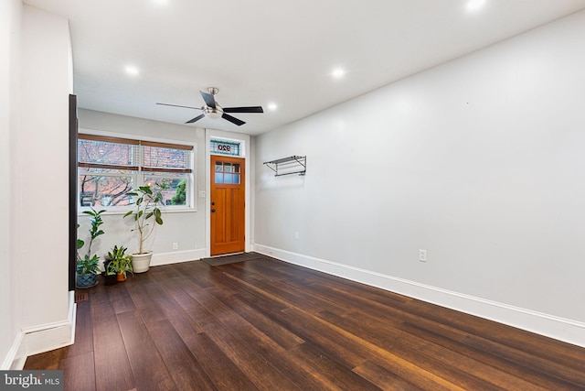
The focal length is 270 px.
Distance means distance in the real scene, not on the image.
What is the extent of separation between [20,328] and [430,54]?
169 inches

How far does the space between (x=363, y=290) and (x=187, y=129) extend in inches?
167

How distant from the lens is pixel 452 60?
284cm

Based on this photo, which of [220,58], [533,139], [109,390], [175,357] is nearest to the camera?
[109,390]

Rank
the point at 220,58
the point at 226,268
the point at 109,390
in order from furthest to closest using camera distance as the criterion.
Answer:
the point at 226,268, the point at 220,58, the point at 109,390

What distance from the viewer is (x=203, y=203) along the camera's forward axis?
5316mm

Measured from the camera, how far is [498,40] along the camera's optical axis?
2.51 metres

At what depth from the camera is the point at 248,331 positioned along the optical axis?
2348mm

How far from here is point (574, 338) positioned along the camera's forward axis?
2.12 meters

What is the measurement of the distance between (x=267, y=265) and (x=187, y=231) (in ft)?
5.60

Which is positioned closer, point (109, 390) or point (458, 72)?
point (109, 390)

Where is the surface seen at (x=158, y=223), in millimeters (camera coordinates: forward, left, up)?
(4668, 2355, -498)

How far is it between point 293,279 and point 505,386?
260 cm

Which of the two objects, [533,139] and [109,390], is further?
[533,139]

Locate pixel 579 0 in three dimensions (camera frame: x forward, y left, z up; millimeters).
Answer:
(2021, -2182, 1483)

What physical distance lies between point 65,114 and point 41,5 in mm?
826

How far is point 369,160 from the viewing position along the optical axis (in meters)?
3.67

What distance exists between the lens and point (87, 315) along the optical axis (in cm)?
270

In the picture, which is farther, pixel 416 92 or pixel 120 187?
pixel 120 187

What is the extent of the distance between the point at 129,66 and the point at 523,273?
4474 millimetres

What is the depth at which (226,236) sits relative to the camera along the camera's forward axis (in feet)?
18.5

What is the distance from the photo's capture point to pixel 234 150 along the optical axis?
19.3 feet

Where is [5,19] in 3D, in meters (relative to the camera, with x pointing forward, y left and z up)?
(1.64, 1.77, 1.08)
